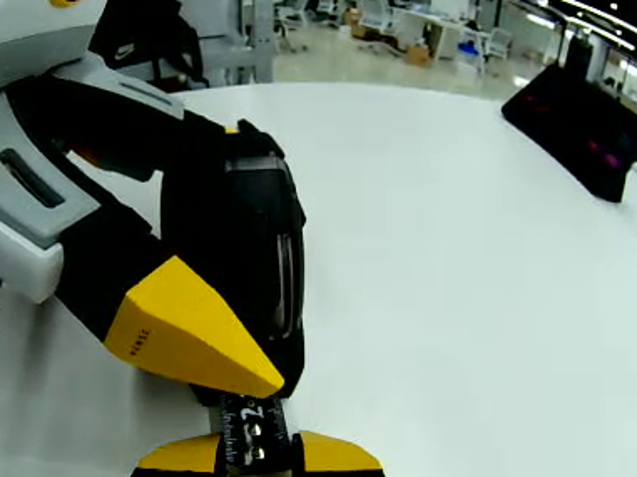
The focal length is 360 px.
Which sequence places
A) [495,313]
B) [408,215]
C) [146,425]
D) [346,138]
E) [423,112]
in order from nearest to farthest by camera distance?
[146,425] < [495,313] < [408,215] < [346,138] < [423,112]

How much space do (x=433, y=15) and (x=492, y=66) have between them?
966 mm

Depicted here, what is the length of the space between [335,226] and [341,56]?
3.63m

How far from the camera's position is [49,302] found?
0.507 feet

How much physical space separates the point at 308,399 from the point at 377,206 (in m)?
0.15

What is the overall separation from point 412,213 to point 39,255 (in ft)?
0.74

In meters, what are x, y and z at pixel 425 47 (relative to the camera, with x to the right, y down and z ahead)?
(1.259, -2.100, 3.417)

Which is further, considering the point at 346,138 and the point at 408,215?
the point at 346,138

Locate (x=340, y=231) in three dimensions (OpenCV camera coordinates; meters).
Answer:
(0.014, -0.004, 0.220)

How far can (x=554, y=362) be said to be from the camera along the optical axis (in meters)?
0.17

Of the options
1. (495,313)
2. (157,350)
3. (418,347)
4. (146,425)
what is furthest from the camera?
(495,313)

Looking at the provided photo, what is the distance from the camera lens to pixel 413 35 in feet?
11.28

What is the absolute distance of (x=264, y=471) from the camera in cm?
10.0

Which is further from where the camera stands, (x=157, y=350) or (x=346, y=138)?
(x=346, y=138)

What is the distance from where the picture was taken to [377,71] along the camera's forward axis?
3026 mm

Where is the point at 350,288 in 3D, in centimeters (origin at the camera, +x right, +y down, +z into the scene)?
(1.7, 2.6, 18.7)

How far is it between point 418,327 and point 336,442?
0.09m

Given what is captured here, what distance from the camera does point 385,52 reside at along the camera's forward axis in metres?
3.69

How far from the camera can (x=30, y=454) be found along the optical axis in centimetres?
9.0

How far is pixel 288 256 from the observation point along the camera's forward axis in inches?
4.42

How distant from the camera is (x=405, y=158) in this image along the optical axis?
0.31 meters

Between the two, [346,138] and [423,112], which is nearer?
[346,138]

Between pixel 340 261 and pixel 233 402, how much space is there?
0.11m
